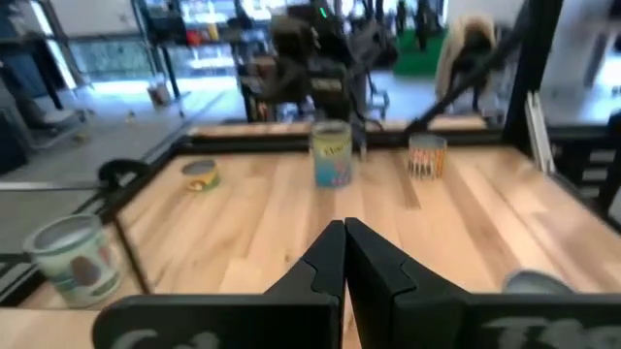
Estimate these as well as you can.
What distance is the can at (68, 246) from the robot's fingertips? Answer in cm. Just the number. -> 34.5
